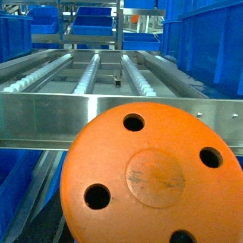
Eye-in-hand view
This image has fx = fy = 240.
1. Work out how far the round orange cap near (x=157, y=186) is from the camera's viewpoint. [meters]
0.067 meters or so.
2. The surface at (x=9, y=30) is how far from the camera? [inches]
That's 35.3 inches.
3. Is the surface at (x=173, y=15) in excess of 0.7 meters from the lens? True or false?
True.
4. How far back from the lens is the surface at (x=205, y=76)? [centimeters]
About 59.0 centimeters.
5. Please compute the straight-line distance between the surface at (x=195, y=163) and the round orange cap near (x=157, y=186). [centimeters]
It comes to 1.3 centimeters.
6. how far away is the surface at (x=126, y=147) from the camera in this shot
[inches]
The camera is 2.7 inches from the surface at (x=126, y=147).
